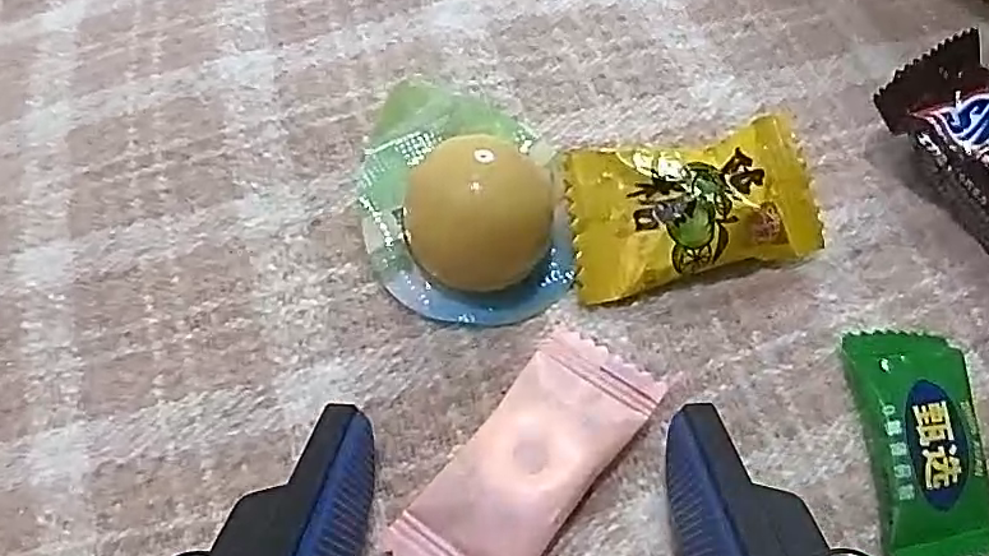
Q1. With x increasing to the right across the image, is the x-coordinate of the green candy packet @ column 923, row 453 greater than that of the pink candy packet @ column 527, row 481?
A1. yes

Q2. If the yellow candy packet @ column 693, row 207 and the yellow jelly cup @ column 476, row 211 swapped places, would the yellow candy packet @ column 693, row 207 end up farther right in the picture?
A2. no

Q3. Keeping the yellow jelly cup @ column 476, row 211 visible while masking the yellow candy packet @ column 693, row 207, from which side of the image should a card slide in: right or left?
A3. right

Q4. If the image were flipped left-to-right, on which side of the green candy packet @ column 923, row 453 would the pink candy packet @ column 527, row 481 be, right or left?
A4. right

Q5. If the picture were mirrored top-to-bottom, would the pink candy packet @ column 527, row 481 then sit nearer the bottom edge than the yellow candy packet @ column 693, row 207?
A5. no

